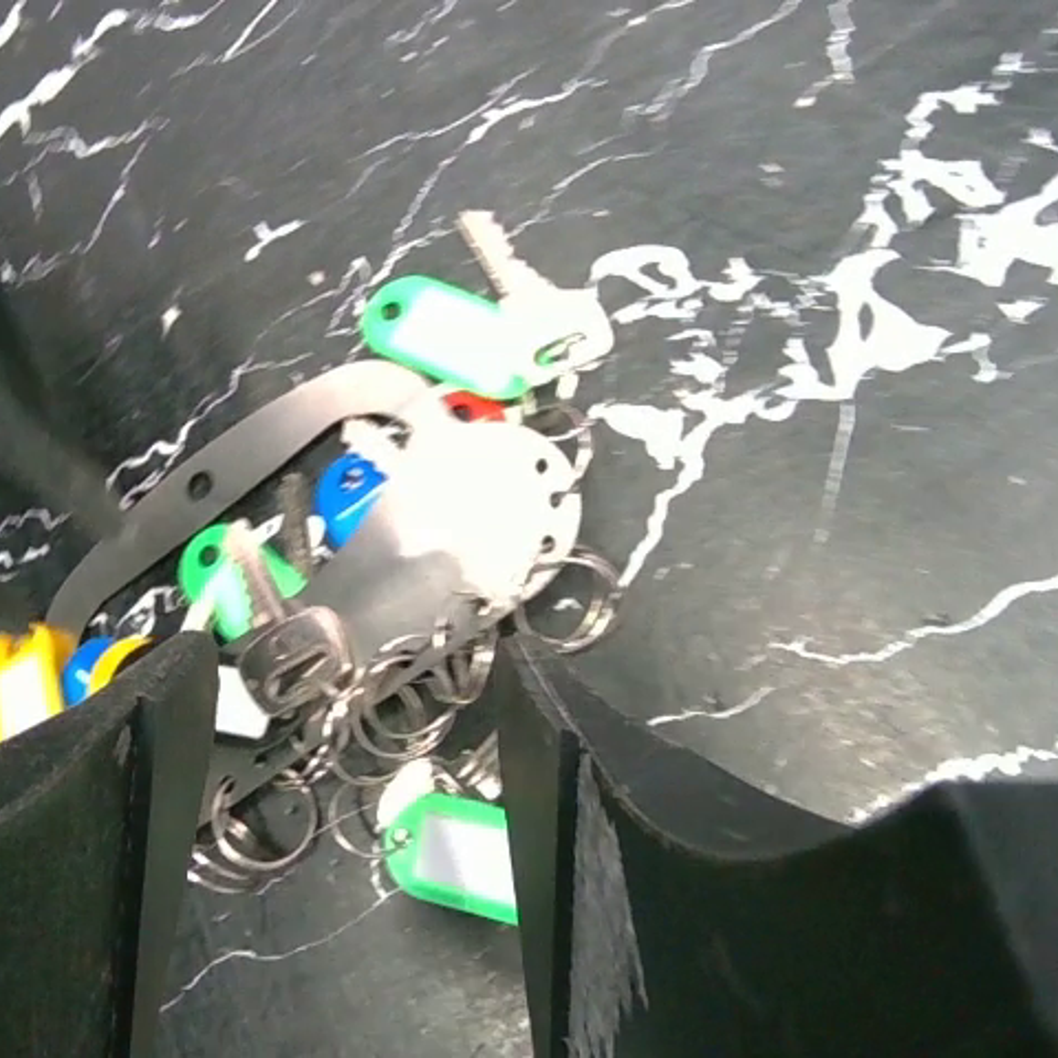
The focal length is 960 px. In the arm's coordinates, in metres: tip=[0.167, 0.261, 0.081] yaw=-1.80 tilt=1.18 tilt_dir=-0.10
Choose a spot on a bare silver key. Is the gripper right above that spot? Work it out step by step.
Bare silver key: pixel (558, 318)
Where the gripper would land: (452, 697)
Error right in the picture ≈ 0.028 m
Error up in the picture ≈ 0.087 m
Picture right, in the arm's axes = (cos(yaw), sin(yaw)) = (cos(-1.80), sin(-1.80)) = (-0.227, -0.974)
Picture up, in the arm's axes = (-sin(yaw), cos(yaw)) = (0.974, -0.227)
Move = error right × picture right + error up × picture up = 0.028 × (-0.227, -0.974) + 0.087 × (0.974, -0.227) = (0.078, -0.047) m
Goal = tip + move = (0.167, 0.261) + (0.078, -0.047) = (0.245, 0.214) m
Length of the move = √(0.078² + (-0.047)²) = 0.091 m
Lined up (within 0.02 m)? 0.091 ≥ 0.02, so no
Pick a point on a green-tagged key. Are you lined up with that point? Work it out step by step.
Green-tagged key: pixel (435, 329)
Where the gripper would land: (452, 697)
Error right in the picture ≈ -0.001 m
Error up in the picture ≈ 0.087 m
Picture right, in the arm's axes = (cos(yaw), sin(yaw)) = (cos(-1.80), sin(-1.80)) = (-0.227, -0.974)
Picture up, in the arm's axes = (-sin(yaw), cos(yaw)) = (0.974, -0.227)
Move = error right × picture right + error up × picture up = -0.001 × (-0.227, -0.974) + 0.087 × (0.974, -0.227) = (0.085, -0.019) m
Goal = tip + move = (0.167, 0.261) + (0.085, -0.019) = (0.252, 0.242) m
Length of the move = √(0.085² + (-0.019)²) = 0.087 m
Lined up (within 0.02 m)? 0.087 ≥ 0.02, so no
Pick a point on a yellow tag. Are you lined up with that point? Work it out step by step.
Yellow tag: pixel (18, 671)
Where the gripper would land: (452, 697)
Error right in the picture ≈ -0.107 m
Error up in the picture ≈ 0.011 m
Picture right, in the arm's axes = (cos(yaw), sin(yaw)) = (cos(-1.80), sin(-1.80)) = (-0.227, -0.974)
Picture up, in the arm's axes = (-sin(yaw), cos(yaw)) = (0.974, -0.227)
Move = error right × picture right + error up × picture up = -0.107 × (-0.227, -0.974) + 0.011 × (0.974, -0.227) = (0.035, 0.102) m
Goal = tip + move = (0.167, 0.261) + (0.035, 0.102) = (0.202, 0.363) m
Length of the move = √(0.035² + 0.102²) = 0.108 m
Lined up (within 0.02 m)? 0.108 ≥ 0.02, so no
